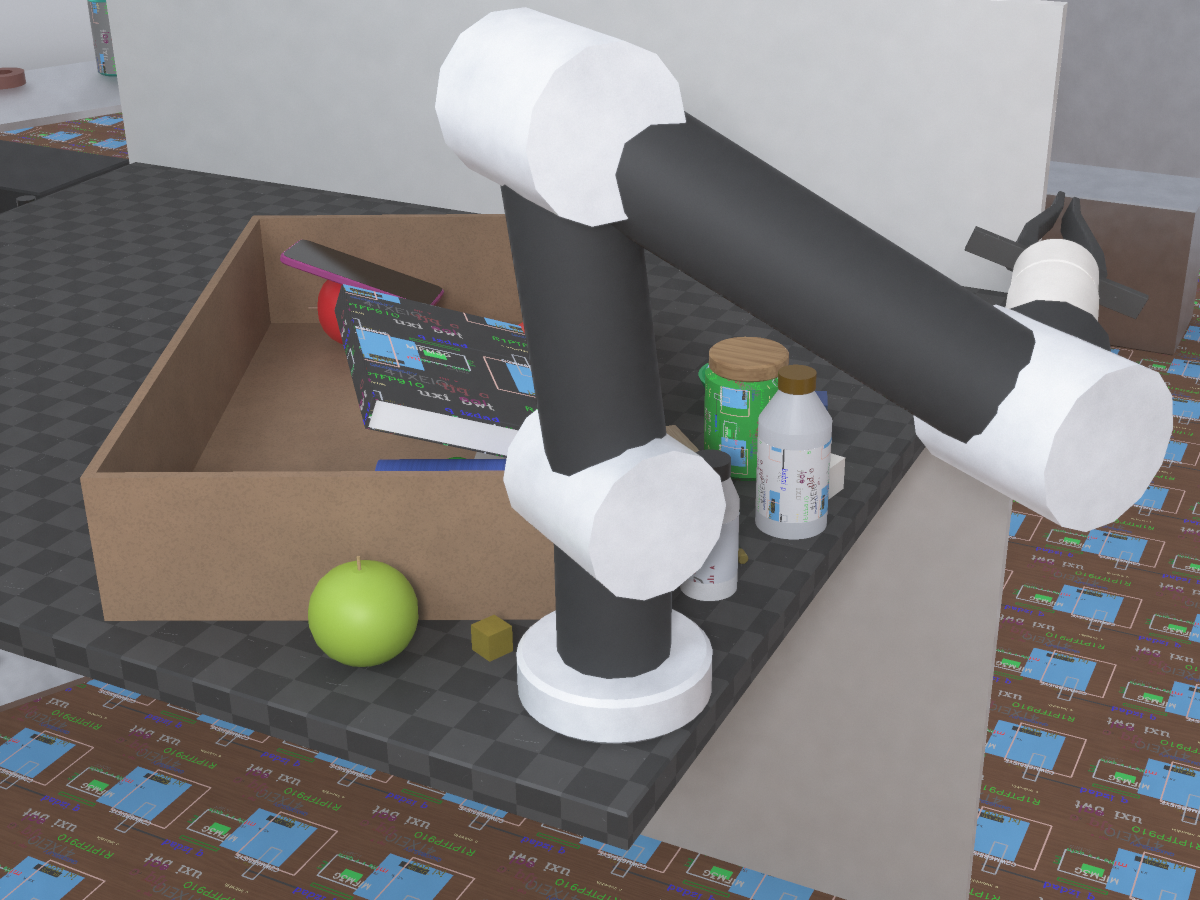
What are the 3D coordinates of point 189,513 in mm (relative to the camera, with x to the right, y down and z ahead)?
(-297, 46, 1184)

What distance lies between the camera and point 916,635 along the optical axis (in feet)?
6.73

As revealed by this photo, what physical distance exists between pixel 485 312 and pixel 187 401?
1.353 ft

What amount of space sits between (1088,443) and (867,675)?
1.23 meters

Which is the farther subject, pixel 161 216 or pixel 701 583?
pixel 161 216

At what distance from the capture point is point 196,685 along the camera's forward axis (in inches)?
45.47

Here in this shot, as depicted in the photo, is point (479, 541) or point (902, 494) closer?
point (479, 541)

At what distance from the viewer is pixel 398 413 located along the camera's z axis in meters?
1.22

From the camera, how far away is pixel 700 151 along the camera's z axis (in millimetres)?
915

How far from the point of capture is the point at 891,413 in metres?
1.54

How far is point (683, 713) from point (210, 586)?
373 millimetres

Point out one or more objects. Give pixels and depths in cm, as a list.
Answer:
- jar (740,397): 137.5 cm
- book (435,371): 129.6 cm

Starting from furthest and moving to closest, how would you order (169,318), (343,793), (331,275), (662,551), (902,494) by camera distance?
(343,793), (902,494), (169,318), (331,275), (662,551)

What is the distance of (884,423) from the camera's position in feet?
4.97

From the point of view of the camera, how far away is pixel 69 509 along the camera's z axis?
1.39m

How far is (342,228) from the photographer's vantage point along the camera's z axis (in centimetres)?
170.6

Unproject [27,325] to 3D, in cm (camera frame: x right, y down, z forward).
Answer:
(-61.7, -13.4, 176.6)

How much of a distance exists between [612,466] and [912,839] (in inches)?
52.95
